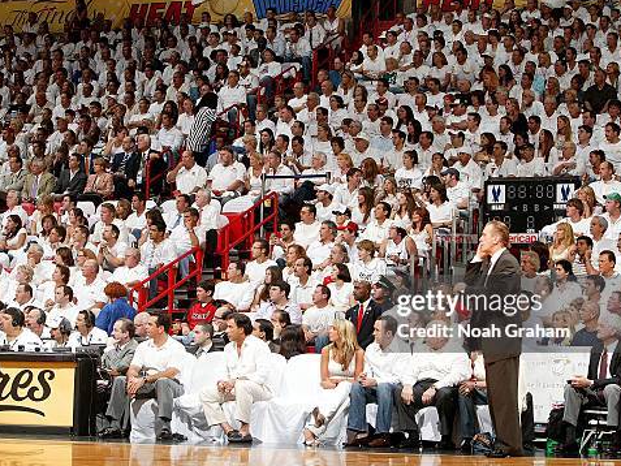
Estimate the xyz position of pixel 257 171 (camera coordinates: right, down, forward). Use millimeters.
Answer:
(-801, -928, 22199)

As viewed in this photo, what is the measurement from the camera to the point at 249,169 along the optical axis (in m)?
22.5

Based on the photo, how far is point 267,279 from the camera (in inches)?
703

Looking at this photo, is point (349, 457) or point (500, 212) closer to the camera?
point (349, 457)

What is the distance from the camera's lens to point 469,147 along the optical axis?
21.8m

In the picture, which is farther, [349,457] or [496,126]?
[496,126]

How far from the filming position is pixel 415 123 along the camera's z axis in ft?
73.2

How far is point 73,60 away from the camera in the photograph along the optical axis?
28749 millimetres

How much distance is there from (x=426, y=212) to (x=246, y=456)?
6.64 meters

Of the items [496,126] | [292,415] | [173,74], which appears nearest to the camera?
[292,415]

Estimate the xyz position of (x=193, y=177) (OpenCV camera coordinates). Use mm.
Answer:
(-1802, -851, 22746)

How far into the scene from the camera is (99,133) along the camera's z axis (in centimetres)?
2590

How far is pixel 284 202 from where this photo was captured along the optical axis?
21.4 metres

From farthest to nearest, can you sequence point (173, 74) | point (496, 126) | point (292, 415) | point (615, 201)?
point (173, 74) > point (496, 126) > point (615, 201) > point (292, 415)

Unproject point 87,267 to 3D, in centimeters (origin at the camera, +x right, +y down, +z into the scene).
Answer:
(-294, 46, 1953)

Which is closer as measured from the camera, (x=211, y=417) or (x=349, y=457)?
(x=349, y=457)

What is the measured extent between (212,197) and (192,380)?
6.50 meters

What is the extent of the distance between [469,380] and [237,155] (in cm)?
960

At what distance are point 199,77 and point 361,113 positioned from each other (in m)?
3.87

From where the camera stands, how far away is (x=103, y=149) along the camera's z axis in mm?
24727

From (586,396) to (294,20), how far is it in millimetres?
15536

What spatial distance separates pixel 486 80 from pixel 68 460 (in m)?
13.0

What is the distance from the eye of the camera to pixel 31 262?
2067 cm
